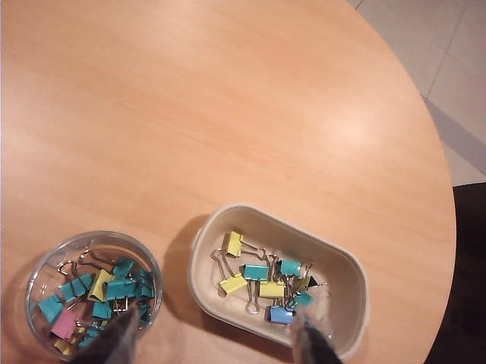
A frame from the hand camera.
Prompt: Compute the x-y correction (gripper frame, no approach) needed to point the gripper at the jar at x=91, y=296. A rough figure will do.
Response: Move the gripper 13 centimetres to the left and 15 centimetres down.

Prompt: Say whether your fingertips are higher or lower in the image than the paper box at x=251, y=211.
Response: The fingertips are lower in the image.

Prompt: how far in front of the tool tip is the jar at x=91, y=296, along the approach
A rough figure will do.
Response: 15 centimetres.

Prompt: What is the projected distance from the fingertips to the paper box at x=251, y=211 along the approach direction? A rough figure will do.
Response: 23 centimetres.

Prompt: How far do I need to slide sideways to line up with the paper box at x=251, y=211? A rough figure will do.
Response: 1 centimetre to the right.

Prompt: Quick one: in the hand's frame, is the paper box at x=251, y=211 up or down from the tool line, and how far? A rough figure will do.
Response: The gripper should go 12 centimetres down.

